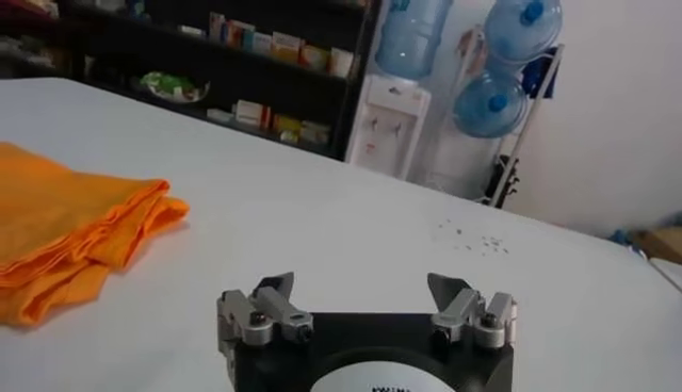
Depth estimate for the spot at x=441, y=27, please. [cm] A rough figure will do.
About 147 centimetres from the camera.

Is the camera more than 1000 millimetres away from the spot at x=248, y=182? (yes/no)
No

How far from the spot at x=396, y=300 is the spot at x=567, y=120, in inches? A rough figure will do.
Around 71 inches.

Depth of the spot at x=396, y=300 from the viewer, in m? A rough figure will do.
It's about 0.36 metres away.

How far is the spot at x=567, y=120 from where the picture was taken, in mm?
It's roughly 1742 millimetres from the lens.

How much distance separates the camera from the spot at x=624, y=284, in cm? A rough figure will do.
I'd estimate 51 centimetres.

